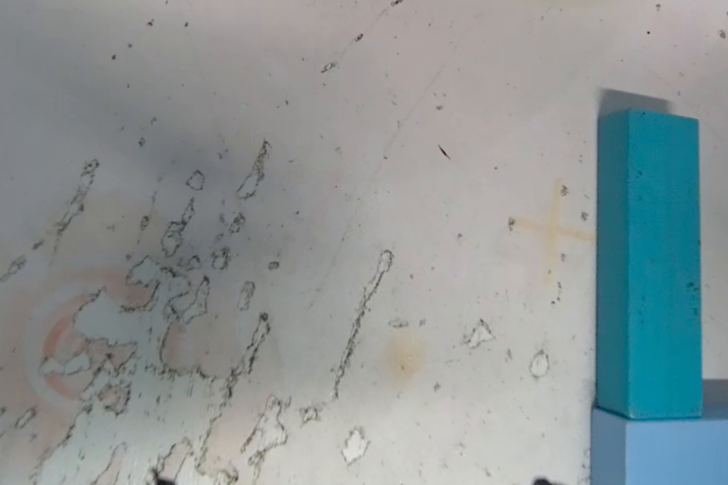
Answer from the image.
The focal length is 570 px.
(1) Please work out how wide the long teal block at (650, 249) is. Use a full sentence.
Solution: The breadth of the long teal block at (650, 249) is about 1.2 inches.
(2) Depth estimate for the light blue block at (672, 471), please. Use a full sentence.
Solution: The depth of the light blue block at (672, 471) is 6.7 inches.
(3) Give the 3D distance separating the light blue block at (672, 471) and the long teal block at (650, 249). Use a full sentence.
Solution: The vector from the light blue block at (672, 471) to the long teal block at (650, 249) has a length of 2.4 inches.
